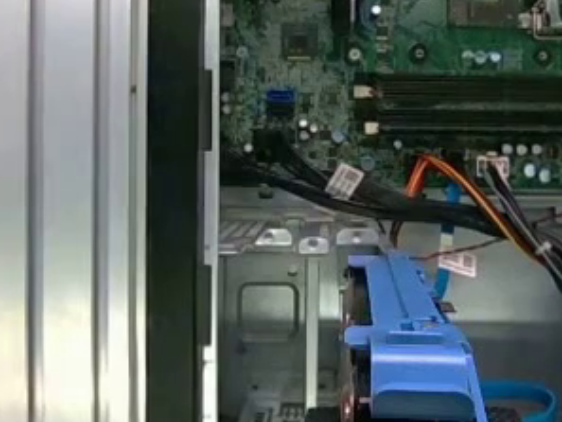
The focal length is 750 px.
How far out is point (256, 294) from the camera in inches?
18.46

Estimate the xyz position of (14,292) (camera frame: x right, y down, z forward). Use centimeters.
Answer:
(-16.1, 4.9, 47.9)

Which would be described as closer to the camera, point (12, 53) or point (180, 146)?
point (180, 146)

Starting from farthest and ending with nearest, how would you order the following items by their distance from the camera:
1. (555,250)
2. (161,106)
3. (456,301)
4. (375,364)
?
(456,301)
(555,250)
(161,106)
(375,364)

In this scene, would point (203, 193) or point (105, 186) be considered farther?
point (105, 186)

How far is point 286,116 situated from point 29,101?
0.16 m

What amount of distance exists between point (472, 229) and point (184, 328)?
176 mm

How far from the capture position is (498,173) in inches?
16.12

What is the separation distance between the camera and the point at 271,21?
1.447ft

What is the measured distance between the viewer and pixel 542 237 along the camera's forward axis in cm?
39.2

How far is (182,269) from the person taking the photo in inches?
11.64

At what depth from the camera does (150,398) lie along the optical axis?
0.30 meters

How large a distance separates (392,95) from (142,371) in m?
0.23

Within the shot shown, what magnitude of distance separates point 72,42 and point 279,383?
0.24 meters

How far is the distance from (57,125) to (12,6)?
0.08 meters

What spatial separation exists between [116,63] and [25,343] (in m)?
0.18

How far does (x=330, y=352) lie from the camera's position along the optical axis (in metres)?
0.46

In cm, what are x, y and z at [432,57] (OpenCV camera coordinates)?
(9.0, -9.2, 43.8)

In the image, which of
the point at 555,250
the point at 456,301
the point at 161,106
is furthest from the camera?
the point at 456,301

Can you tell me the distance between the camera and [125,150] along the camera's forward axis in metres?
0.47

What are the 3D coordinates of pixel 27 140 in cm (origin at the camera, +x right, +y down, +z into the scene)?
(-15.3, -4.3, 47.3)

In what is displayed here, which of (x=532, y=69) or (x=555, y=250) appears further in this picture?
(x=532, y=69)

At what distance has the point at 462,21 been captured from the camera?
43.3cm
